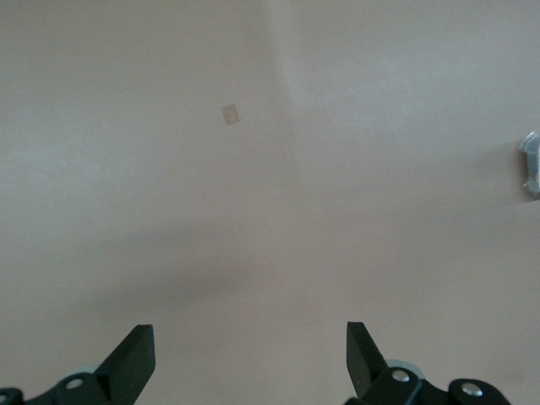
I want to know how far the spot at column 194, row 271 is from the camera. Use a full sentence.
The distance from the camera to the spot at column 194, row 271 is 22.7 inches.
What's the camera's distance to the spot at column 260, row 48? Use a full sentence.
The scene depth at the spot at column 260, row 48 is 20.6 inches.
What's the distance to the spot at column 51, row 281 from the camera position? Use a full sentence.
Along the camera's viewing axis, the spot at column 51, row 281 is 22.8 inches out.
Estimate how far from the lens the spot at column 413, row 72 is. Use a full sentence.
The estimated depth of the spot at column 413, row 72 from the camera is 20.8 inches.
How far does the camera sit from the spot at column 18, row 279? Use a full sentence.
Seen from the camera, the spot at column 18, row 279 lies at a depth of 22.8 inches.
